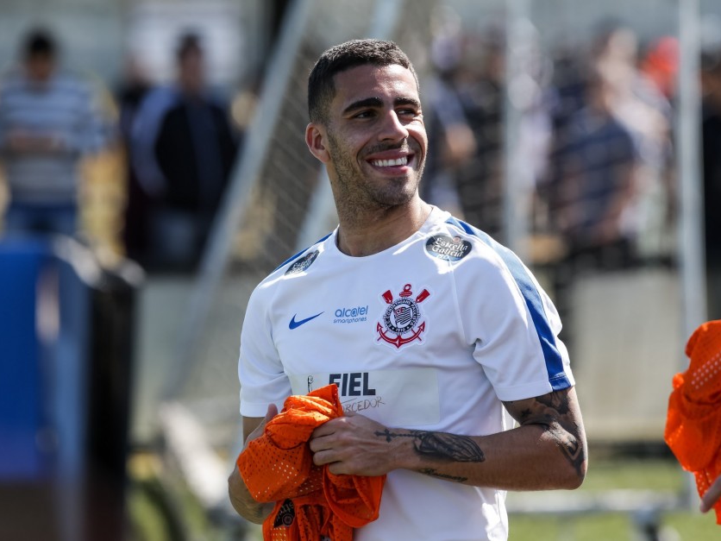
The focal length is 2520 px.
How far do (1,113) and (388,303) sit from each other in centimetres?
1412

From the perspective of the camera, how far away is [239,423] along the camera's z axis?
12438mm

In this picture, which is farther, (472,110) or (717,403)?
(472,110)

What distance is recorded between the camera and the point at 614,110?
801 inches

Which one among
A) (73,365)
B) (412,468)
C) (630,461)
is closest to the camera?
(412,468)

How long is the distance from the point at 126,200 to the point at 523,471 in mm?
16985

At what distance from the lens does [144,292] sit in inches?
830

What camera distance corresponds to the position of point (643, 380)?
19.1 meters

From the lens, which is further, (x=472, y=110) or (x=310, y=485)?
(x=472, y=110)

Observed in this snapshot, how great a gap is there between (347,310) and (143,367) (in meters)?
15.0

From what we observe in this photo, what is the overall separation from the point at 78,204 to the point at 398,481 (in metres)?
14.4

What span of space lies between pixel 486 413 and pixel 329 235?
88cm

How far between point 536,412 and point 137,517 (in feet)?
38.6

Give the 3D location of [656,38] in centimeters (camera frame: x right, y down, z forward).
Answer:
(285, -223, 2417)

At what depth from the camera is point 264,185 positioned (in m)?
16.8

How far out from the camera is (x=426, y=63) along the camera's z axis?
13.6m

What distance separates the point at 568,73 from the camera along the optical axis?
70.6 ft

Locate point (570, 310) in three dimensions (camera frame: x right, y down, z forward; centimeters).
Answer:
(167, 32, 2000)

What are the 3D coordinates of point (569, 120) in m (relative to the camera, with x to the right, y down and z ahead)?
(1.72, -1.23, 20.67)

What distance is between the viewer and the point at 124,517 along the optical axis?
1388 centimetres

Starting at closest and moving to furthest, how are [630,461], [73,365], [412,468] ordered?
1. [412,468]
2. [73,365]
3. [630,461]

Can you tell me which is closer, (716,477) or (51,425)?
(716,477)

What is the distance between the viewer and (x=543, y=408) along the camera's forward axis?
18.1ft
